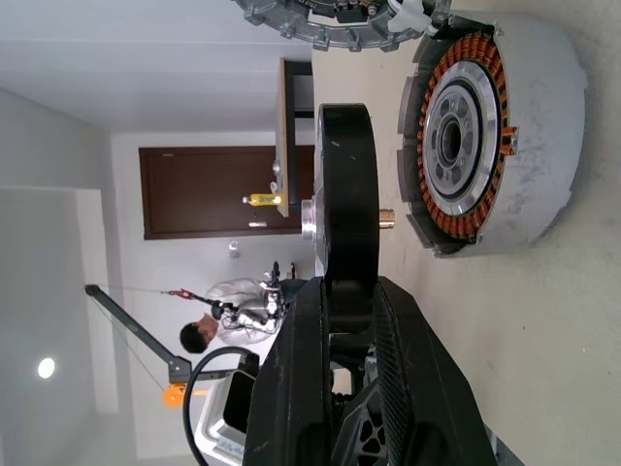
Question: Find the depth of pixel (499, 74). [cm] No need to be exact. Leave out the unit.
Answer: 12

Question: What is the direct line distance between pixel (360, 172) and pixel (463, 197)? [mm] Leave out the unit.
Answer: 77

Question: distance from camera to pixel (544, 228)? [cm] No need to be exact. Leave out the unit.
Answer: 14

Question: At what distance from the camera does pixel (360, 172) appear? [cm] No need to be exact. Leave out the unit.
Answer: 9

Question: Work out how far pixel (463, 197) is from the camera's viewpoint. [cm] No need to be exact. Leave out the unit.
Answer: 15

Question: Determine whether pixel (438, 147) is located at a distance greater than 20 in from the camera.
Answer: No

